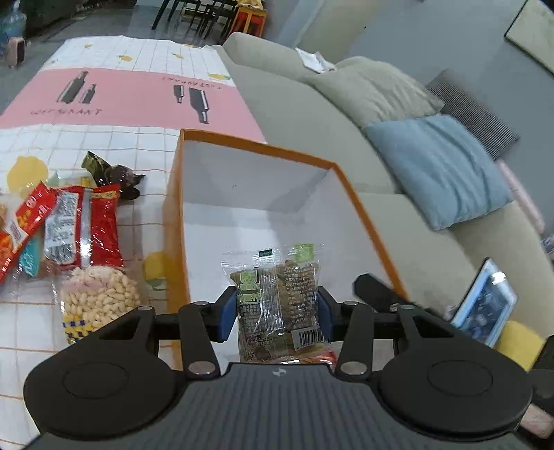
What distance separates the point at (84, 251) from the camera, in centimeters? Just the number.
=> 18.2
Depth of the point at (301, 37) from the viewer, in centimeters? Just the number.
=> 207.7
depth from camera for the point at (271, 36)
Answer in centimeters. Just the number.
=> 210.2
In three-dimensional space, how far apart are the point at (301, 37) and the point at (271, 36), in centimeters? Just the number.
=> 30.3
